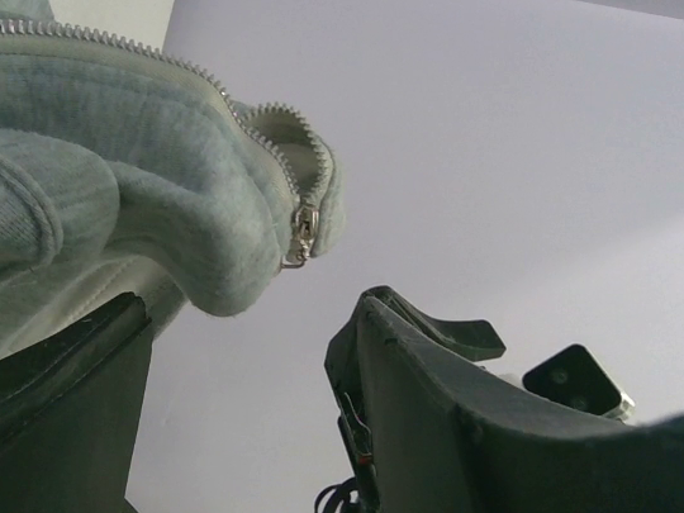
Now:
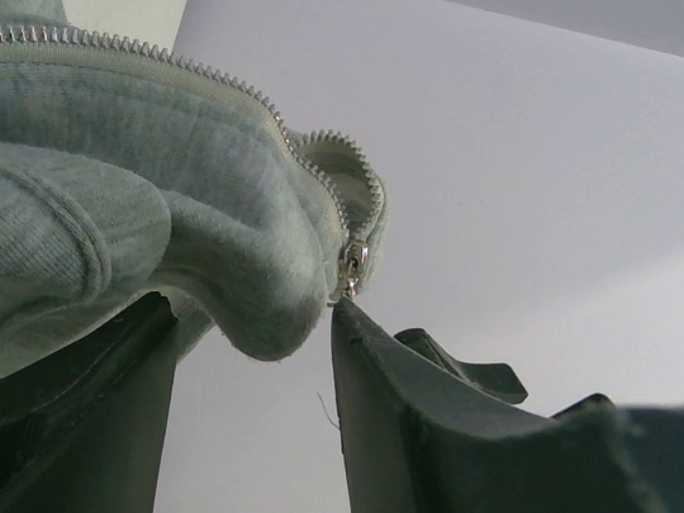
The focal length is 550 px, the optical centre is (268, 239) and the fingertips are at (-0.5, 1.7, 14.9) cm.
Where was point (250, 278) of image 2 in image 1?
[197, 238]
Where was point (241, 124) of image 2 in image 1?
[186, 100]
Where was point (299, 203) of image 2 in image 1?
[246, 170]
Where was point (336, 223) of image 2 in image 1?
[284, 188]
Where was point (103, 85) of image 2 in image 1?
[59, 71]
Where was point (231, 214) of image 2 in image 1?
[175, 181]
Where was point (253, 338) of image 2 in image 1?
[207, 295]
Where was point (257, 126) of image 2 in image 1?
[202, 101]
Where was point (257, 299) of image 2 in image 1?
[206, 258]
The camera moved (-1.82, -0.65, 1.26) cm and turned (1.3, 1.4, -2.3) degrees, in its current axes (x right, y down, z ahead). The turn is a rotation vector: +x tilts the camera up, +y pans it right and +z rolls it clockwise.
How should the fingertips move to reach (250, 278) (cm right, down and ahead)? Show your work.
Match in image 1: (197, 238)
Lens distortion: small
Corrected for the turn = (197, 238) rotated by (-1.3, -1.4, 2.3) degrees = (183, 247)
Disparity in x = 183 - 250 = -67 px
Pixels from centre = 183 - 268 = -85 px
Depth = (focal length * move right - pixels from centre * move ahead) / disparity = (550 * (-1.82) - (-85) * 1.26) / (-67) = (-1001 - (-107.1)) / (-67) = -893.9 / (-67) = 13.3 cm
Right of the camera = (x - centre x) * depth / focal length = (250 - 268) * 13.3 / 550 = -0.4 cm
Down from the camera = (y - centre y) * depth / focal length = (278 - 239) * 13.3 / 550 = 0.9 cm
Offset = (right, down, depth) - fingertips = (-0.4, 0.9, 13.3) - (-0.5, 1.7, 14.9) = (0.1, -0.8, -1.6) cm
If I closed now, would that point be between the fingertips? maybe
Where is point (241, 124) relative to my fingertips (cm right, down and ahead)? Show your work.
Match in image 1: (186, 100)
Lens distortion: small
Corrected for the turn = (186, 100) rotated by (-1.3, -1.4, 2.3) degrees = (178, 109)
Disparity in x = 178 - 241 = -63 px
Pixels from centre = 178 - 268 = -90 px
Depth = (focal length * move right - pixels from centre * move ahead) / disparity = (550 * (-1.82) - (-90) * 1.26) / (-63) = (-1001 - (-113.4)) / (-63) = -887.6 / (-63) = 14.1 cm
Right of the camera = (x - centre x) * depth / focal length = (241 - 268) * 14.1 / 550 = -0.7 cm
Down from the camera = (y - centre y) * depth / focal length = (124 - 239) * 14.1 / 550 = -2.9 cm
Offset = (right, down, depth) - fingertips = (-0.7, -2.9, 14.1) - (-0.5, 1.7, 14.9) = (-0.2, -4.6, -0.8) cm
If I closed now, would that point be between the fingertips? no
